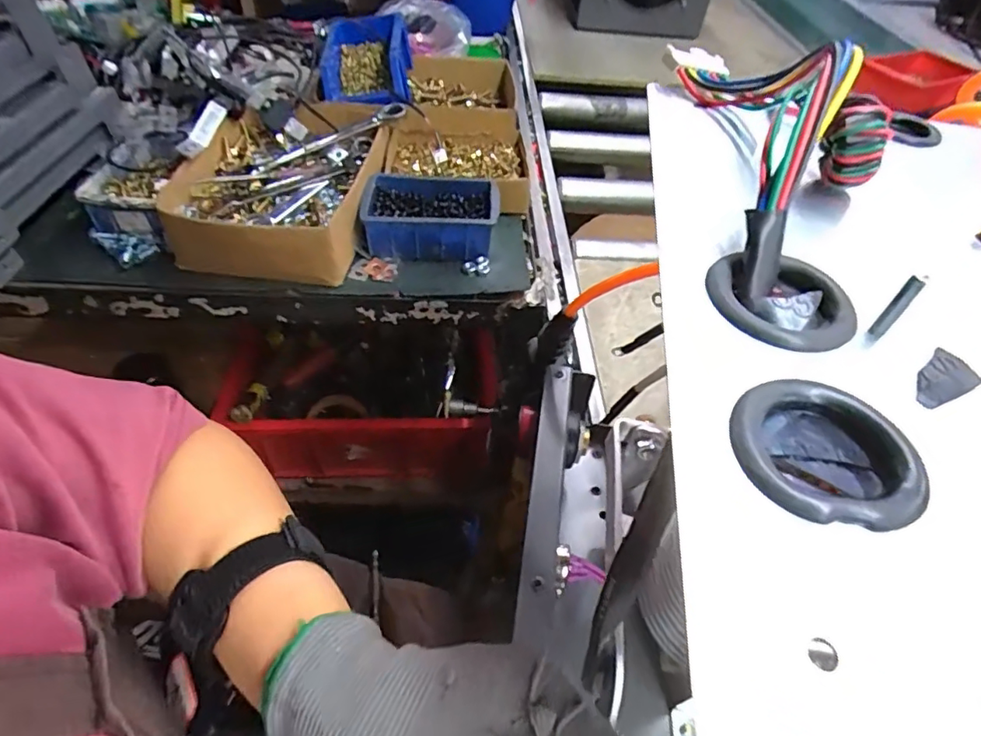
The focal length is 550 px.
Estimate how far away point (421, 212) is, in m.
0.578
